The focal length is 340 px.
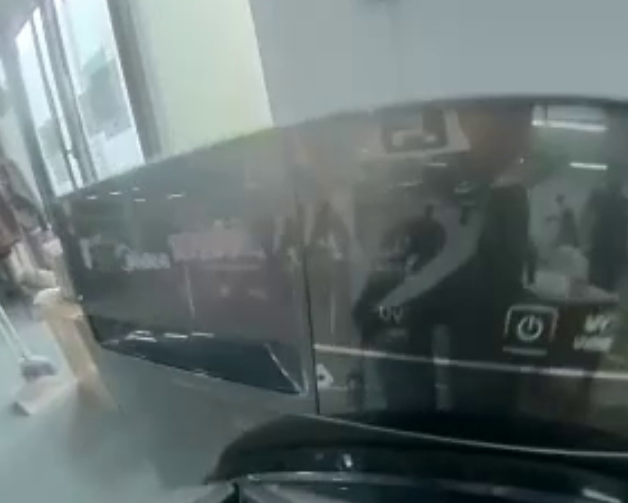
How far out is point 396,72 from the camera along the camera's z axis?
0.850 m

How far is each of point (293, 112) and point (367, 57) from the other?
0.844 feet

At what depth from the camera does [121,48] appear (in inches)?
61.47

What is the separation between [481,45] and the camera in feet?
2.441

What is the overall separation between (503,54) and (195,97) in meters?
1.302

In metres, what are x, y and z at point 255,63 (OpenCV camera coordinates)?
(-0.213, -0.786, 1.334)

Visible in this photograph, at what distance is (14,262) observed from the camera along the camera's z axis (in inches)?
111.44

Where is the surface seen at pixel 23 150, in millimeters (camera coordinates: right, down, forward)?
(-2668, -1087, 2470)

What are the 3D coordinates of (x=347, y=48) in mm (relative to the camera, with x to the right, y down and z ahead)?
(105, -547, 879)

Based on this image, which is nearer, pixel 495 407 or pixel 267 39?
pixel 495 407

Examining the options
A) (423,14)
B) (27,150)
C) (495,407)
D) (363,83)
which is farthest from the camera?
(27,150)

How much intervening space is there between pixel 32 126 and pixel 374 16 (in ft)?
9.961

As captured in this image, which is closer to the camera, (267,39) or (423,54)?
(423,54)

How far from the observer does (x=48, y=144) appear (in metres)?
2.254

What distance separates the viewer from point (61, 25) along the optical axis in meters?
1.766

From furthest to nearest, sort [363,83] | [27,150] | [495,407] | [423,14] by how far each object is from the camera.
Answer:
[27,150], [363,83], [423,14], [495,407]

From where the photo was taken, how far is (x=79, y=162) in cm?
207.1

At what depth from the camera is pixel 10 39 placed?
6.634ft

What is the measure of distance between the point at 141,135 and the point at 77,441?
1.587 m

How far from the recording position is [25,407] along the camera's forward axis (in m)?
1.107

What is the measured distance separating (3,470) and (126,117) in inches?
75.95

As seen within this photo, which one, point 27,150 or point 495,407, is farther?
point 27,150

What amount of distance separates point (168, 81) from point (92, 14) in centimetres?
84.8
